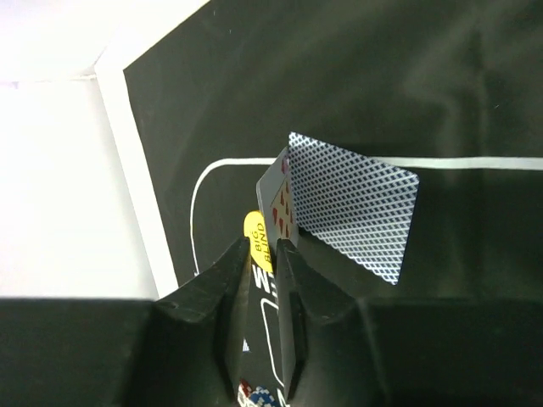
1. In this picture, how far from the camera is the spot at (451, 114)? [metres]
around 0.125 m
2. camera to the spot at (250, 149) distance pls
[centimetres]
around 24.7 cm
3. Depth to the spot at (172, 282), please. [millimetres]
around 555 mm
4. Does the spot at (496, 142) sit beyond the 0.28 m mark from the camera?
no
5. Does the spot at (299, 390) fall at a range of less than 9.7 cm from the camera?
yes
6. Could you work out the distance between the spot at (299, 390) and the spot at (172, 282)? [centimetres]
around 52.2 cm
